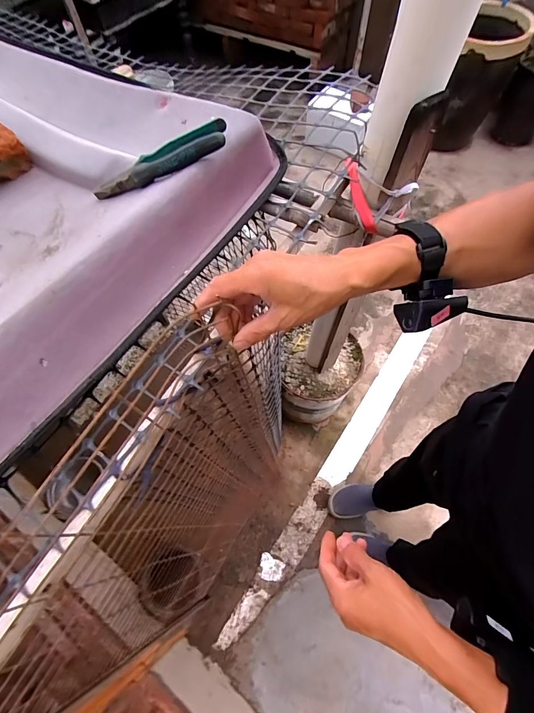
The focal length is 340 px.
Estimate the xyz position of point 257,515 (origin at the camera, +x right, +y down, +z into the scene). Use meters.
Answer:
(-0.035, 0.559, 1.201)

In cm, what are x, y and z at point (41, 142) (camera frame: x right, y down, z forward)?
(-36.4, -34.4, 54.9)

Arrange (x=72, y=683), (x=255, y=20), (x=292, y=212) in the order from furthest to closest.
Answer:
(x=255, y=20), (x=72, y=683), (x=292, y=212)

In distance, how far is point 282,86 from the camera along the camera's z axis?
1.941 feet

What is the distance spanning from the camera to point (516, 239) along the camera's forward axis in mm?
315

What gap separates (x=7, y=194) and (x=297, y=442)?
3.611ft

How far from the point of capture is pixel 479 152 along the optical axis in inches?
78.95

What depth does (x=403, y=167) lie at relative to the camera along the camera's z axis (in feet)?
1.44

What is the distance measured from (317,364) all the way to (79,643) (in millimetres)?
890

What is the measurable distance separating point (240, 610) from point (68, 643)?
1.762 feet

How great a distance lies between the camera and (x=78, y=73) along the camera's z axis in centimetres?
63.0

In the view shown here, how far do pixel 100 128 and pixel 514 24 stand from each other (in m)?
2.32

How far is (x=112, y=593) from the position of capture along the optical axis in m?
1.01

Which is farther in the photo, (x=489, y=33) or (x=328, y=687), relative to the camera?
(x=489, y=33)

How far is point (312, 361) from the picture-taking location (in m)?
1.07

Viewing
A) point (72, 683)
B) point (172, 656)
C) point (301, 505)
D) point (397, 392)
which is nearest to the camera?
point (72, 683)

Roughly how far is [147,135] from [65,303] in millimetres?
336

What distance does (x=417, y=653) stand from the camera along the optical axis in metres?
0.29

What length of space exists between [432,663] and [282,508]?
3.184ft

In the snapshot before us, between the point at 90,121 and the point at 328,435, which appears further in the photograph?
the point at 328,435

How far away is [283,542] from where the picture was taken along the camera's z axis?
3.846 feet

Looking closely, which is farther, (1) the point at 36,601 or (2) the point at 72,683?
(2) the point at 72,683

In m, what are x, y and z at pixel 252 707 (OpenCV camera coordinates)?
(-0.041, 0.984, 0.957)
